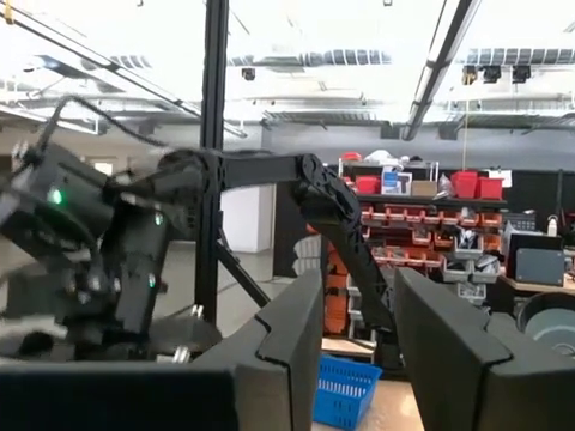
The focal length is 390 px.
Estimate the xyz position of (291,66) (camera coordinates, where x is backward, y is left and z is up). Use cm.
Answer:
(-386.9, -4.9, 148.9)

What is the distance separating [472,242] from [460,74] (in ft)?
8.96

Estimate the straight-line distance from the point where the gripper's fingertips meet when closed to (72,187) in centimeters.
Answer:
29.5

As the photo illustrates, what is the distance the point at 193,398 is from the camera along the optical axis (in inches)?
1.41

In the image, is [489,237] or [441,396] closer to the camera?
[441,396]

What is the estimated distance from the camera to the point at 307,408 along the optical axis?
77 millimetres

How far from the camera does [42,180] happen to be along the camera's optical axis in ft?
1.02

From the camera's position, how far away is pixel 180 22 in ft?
11.61

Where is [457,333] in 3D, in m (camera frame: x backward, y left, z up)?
(-0.065, -0.030, -0.021)

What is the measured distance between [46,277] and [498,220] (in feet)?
7.55

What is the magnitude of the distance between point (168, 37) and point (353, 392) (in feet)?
12.89

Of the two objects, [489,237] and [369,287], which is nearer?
[369,287]

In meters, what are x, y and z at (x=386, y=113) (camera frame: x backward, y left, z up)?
(-4.621, -1.207, 1.246)

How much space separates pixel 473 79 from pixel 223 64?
395.2cm

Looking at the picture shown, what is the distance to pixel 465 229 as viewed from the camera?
2155 millimetres

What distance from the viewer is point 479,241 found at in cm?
213.0

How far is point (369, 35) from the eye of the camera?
3.56 meters

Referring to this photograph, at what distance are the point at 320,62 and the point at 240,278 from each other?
344.9 centimetres

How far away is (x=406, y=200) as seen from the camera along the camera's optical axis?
225.1cm

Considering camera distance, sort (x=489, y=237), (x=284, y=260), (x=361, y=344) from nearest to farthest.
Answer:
(x=361, y=344) < (x=489, y=237) < (x=284, y=260)

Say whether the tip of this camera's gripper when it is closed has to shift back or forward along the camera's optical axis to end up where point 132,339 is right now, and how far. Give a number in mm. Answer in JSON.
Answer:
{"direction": "forward", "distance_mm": 208}

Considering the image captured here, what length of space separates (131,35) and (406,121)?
3111mm

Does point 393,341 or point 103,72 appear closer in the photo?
point 393,341

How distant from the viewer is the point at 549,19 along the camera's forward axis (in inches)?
125.43

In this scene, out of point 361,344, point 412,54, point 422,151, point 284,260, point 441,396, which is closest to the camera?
point 441,396

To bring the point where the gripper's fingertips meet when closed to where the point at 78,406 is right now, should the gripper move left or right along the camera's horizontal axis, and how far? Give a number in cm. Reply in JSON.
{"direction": "left", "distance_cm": 3.9}

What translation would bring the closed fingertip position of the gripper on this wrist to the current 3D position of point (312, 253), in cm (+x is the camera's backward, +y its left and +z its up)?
(-275.4, -16.8, -26.0)
